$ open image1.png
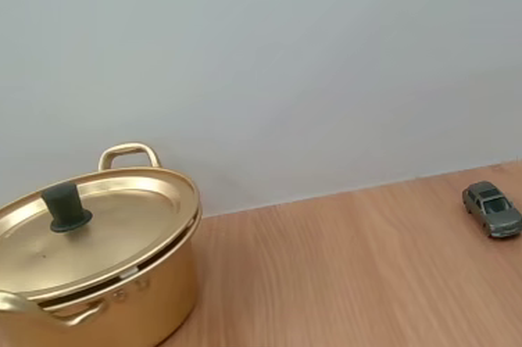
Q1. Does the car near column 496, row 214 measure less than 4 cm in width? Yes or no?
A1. Yes.

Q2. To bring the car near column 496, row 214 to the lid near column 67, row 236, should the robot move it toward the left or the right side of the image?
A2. left

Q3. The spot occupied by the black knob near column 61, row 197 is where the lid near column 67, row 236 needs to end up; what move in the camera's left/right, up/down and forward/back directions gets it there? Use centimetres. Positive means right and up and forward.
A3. [-0.4, 2.5, 0.0]

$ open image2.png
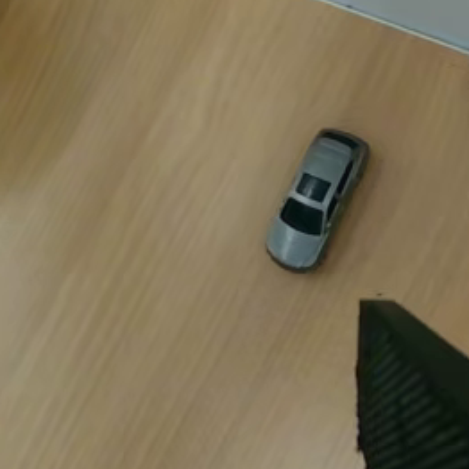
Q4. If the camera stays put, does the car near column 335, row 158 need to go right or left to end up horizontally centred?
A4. left

